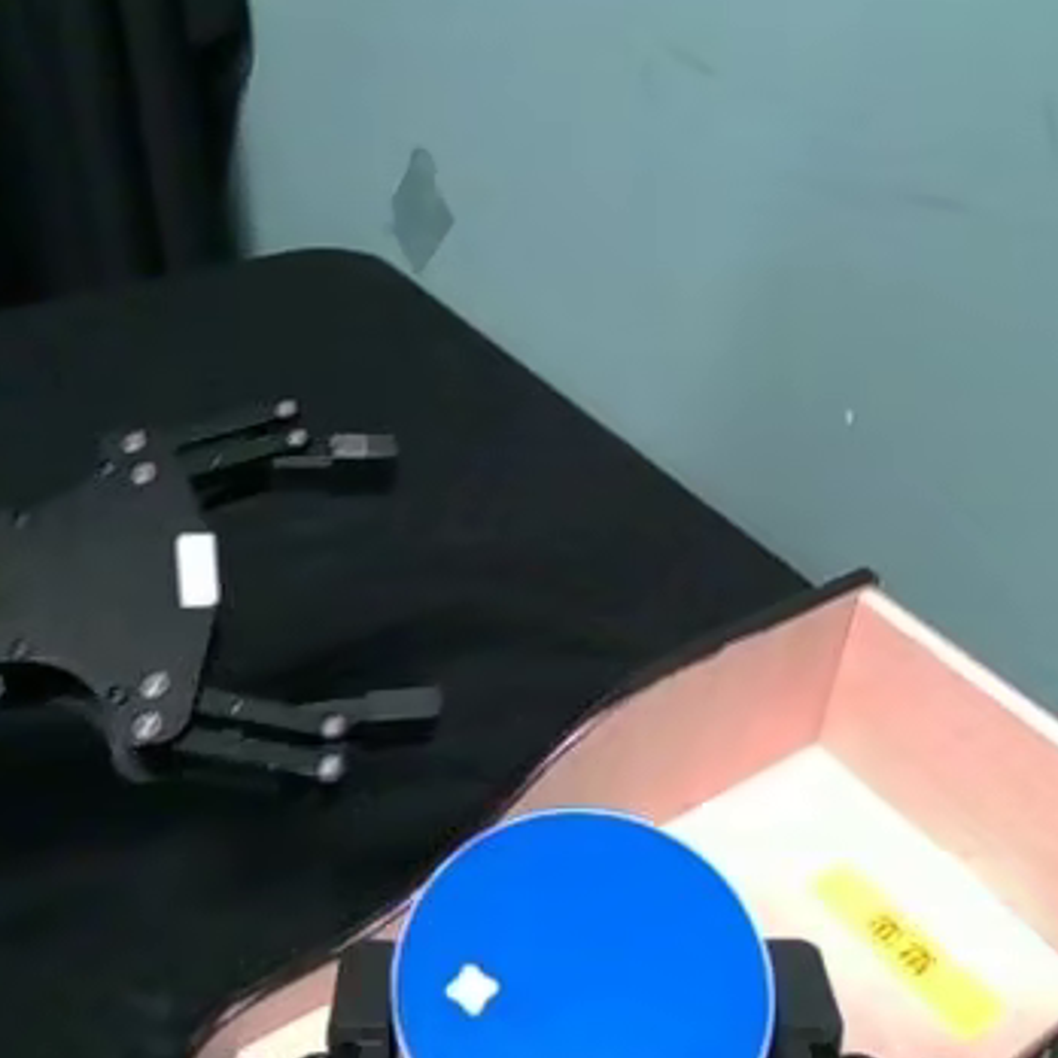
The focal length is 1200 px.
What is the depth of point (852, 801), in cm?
31.3
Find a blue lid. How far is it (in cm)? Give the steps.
Pixel: (582, 986)
Edge pixels: (393, 997), (770, 997)
Span in the image = 770 - 393 = 377 px
Physical span ≈ 4.6 cm
Depth = focal length × physical span / span in the image = 1200 × 4.6 / 377 = 14.6 cm
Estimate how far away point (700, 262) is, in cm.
52.4
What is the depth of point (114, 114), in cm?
80.8
